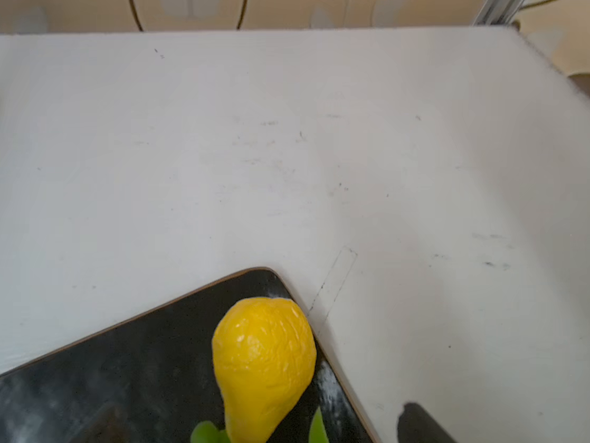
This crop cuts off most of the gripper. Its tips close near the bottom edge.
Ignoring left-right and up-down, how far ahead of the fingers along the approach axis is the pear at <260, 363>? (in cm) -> 5.2 cm.
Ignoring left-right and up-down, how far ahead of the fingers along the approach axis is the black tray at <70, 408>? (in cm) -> 5.8 cm.
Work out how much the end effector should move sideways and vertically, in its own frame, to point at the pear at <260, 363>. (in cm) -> 0.2 cm to the right, then 3.6 cm down.
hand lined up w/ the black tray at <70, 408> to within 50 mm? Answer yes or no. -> No.
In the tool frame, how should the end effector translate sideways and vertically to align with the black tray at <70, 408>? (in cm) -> 9.3 cm to the left, then 7.0 cm down.
